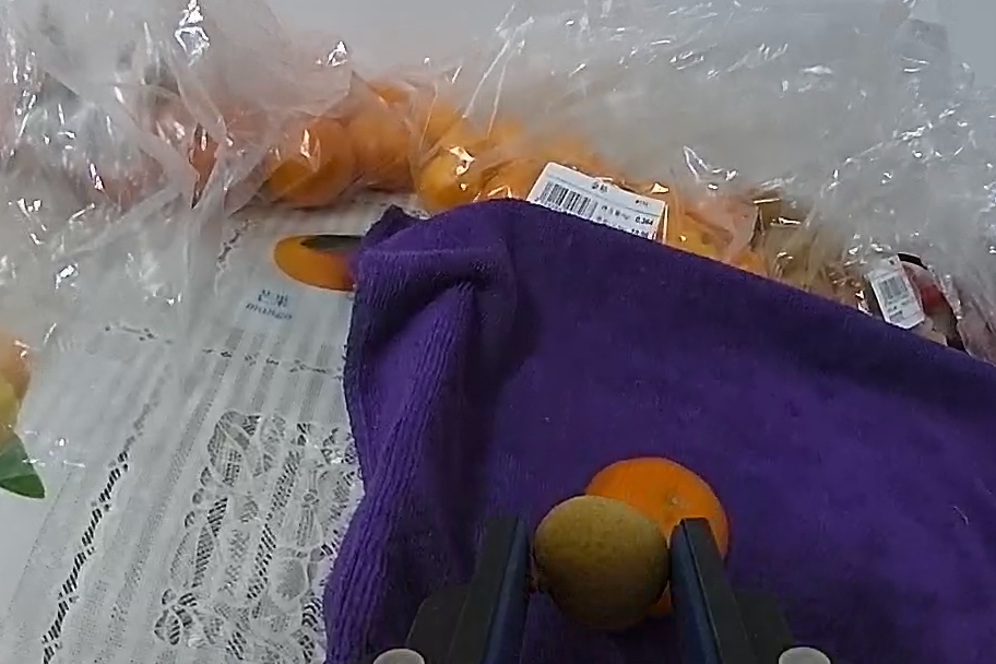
Given the small yellow-green fruit at (599, 553) and the purple towel at (921, 504), return the one farther from the camera. The purple towel.
